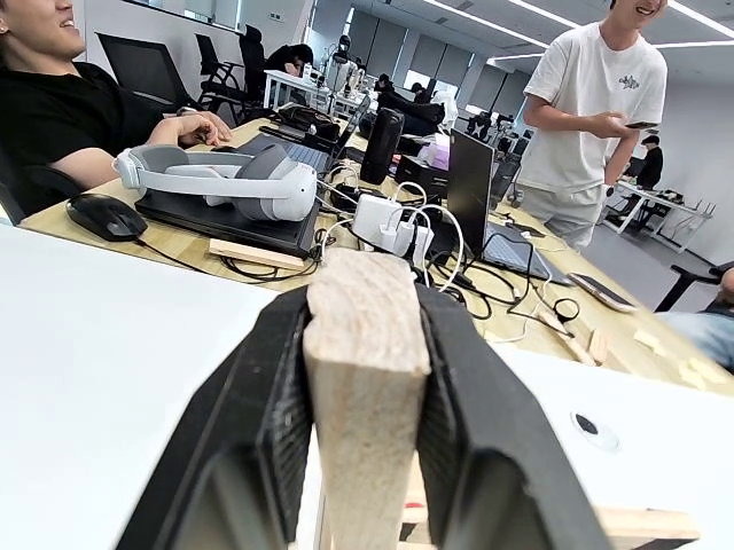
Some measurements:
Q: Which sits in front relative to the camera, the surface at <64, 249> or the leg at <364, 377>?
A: leg at <364, 377>
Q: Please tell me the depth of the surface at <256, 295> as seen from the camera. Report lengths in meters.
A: 0.450
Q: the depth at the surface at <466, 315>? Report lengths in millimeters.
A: 72
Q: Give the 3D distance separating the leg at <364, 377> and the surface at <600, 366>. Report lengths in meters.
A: 0.628
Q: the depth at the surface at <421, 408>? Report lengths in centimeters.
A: 6.5
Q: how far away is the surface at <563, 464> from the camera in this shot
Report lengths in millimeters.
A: 51
